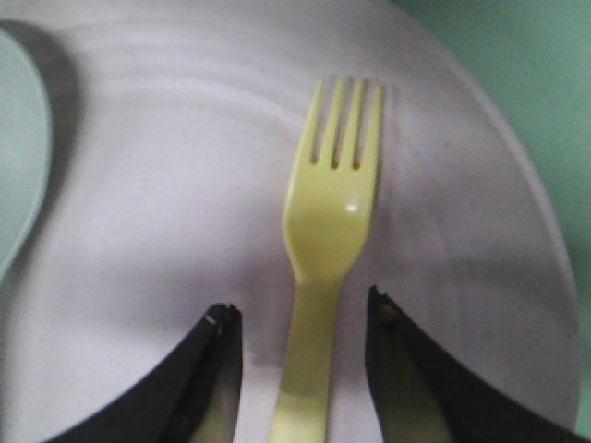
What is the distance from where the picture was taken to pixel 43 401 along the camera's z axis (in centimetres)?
14.4

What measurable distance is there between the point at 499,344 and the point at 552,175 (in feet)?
0.175

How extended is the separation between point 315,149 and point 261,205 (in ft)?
0.077

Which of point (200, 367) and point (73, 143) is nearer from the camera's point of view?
point (200, 367)

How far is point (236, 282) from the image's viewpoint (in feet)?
0.461

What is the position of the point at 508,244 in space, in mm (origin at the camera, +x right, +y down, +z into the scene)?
(59, 9, 124)

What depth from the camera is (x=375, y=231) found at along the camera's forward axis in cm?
13.8

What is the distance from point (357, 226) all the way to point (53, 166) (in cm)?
9.2

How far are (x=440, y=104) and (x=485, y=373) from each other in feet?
0.260

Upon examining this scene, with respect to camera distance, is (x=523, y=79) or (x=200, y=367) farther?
(x=523, y=79)

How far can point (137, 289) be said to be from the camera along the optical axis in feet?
0.462

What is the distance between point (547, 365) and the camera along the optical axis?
0.121 m

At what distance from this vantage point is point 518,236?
12.2 centimetres

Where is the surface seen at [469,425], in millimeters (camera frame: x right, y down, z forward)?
(24, 30, 63)

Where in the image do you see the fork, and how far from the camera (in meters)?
(323,240), 0.133 meters

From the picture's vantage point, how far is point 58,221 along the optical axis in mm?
139

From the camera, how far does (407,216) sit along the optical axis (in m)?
0.138

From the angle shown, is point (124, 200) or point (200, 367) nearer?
point (200, 367)

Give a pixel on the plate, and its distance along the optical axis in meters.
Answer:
(167, 185), 0.137 meters
